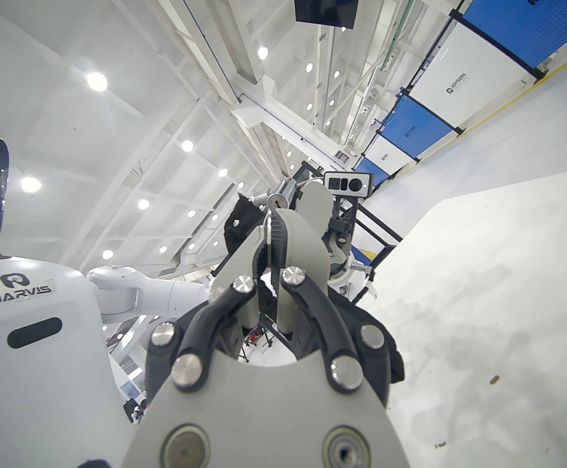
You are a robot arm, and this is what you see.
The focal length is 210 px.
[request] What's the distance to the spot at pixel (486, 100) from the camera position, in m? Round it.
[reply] Roughly 2.71 metres.
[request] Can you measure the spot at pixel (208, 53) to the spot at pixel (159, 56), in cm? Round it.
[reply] Roughly 64 centimetres.
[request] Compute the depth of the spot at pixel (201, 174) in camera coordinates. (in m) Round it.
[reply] Roughly 4.87 metres.
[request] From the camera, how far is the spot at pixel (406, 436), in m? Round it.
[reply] Roughly 0.20 metres.
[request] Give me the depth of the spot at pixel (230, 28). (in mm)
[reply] Roughly 2953 millimetres.
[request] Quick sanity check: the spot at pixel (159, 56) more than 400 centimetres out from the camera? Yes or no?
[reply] No.
